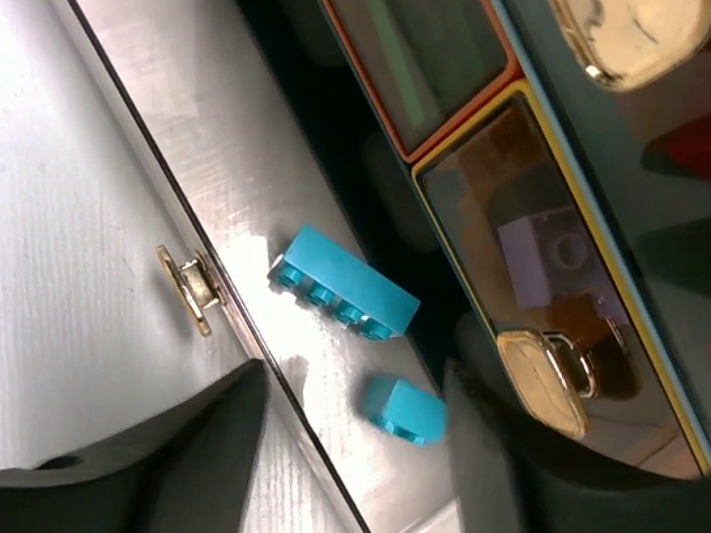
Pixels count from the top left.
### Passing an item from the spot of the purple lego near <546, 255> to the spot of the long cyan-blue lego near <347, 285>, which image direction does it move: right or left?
left

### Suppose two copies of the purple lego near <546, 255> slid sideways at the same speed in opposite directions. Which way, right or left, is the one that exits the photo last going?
left

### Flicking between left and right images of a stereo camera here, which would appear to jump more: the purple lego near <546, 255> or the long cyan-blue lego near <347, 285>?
the purple lego

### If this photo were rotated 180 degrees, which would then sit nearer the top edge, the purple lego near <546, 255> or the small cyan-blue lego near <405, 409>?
the small cyan-blue lego

